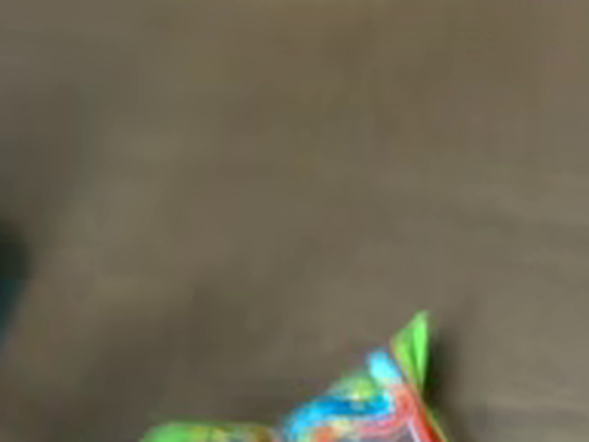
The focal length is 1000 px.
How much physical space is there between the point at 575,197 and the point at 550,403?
109 mm

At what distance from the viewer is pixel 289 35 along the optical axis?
68.2cm

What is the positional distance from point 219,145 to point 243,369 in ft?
0.550

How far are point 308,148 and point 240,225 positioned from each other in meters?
0.062

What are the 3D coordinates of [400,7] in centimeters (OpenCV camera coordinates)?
(6.8, -13.5, 63.1)

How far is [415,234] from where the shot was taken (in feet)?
1.774

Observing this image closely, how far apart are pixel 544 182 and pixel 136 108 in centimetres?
34.3

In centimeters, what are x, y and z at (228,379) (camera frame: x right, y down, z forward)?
(-3.5, 8.9, 57.5)

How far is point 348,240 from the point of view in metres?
0.568

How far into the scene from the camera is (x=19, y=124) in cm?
82.4

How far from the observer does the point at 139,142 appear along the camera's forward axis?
72.3cm

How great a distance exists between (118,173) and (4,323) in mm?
126

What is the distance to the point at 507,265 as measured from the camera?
49.7cm

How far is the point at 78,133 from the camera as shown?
77.1cm

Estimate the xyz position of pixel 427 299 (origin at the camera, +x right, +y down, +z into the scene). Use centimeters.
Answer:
(7.1, 4.1, 51.7)

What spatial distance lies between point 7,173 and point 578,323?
1.618 feet

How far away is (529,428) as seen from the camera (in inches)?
17.69

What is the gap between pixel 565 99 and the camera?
1.711 feet
